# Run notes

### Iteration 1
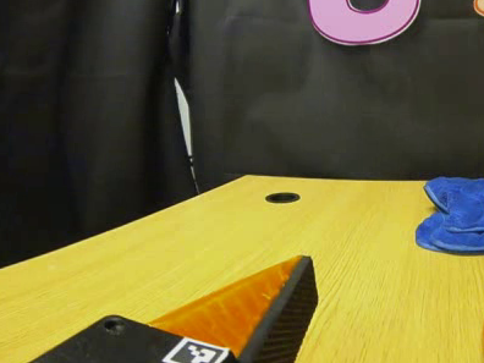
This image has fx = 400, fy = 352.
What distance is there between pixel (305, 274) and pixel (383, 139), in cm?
62.4 cm

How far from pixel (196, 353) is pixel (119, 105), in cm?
83.1 cm

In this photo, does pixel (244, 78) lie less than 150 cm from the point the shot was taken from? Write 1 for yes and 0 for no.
1


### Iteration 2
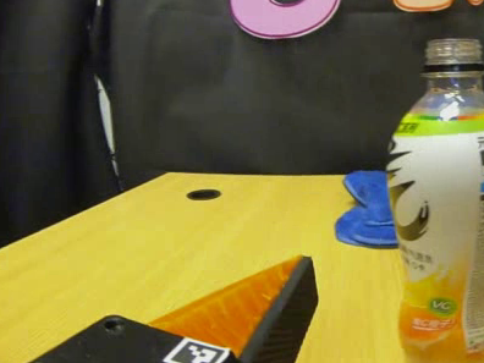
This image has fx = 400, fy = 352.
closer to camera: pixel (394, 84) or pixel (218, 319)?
Pixel (218, 319)

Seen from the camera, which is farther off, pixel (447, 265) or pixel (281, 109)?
Pixel (281, 109)

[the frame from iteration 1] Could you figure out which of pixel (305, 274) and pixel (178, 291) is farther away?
Pixel (178, 291)

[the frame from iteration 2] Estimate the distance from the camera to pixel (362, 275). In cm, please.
34.3 cm

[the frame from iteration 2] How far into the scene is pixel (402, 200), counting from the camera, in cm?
15.5 cm

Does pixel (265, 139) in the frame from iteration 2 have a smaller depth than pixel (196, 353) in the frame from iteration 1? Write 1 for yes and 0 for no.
0

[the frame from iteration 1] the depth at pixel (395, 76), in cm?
64.7 cm

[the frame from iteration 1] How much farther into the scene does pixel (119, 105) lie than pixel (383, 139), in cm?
14.6 cm

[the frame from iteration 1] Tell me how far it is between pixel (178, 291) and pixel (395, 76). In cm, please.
55.5 cm

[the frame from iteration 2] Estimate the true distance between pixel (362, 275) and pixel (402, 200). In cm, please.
21.1 cm

